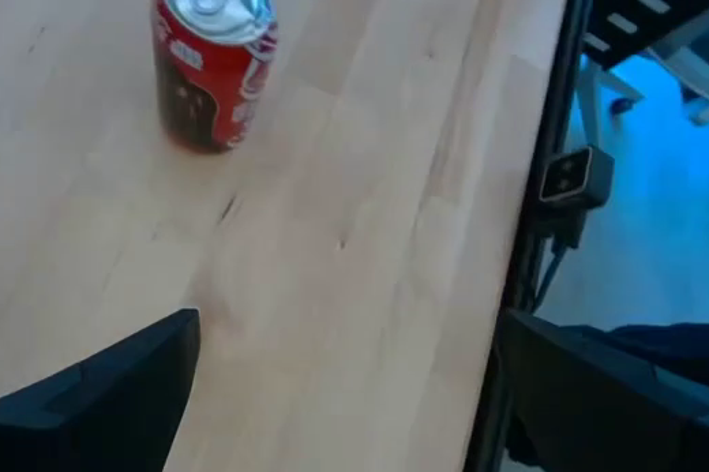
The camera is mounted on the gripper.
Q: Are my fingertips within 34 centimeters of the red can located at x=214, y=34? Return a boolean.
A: true
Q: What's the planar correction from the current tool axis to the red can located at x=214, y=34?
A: 5.2 centimeters left; 8.0 centimeters up
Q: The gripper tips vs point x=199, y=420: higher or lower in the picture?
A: higher
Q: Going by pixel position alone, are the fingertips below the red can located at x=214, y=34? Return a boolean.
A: true
